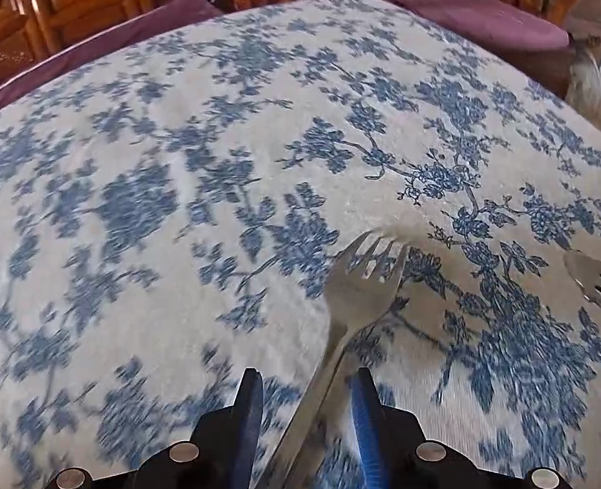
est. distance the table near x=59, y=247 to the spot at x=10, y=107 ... 285 mm.
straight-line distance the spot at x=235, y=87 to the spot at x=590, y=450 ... 313 mm.
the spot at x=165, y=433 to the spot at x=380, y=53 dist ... 327 mm.
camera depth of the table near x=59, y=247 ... 184 mm.
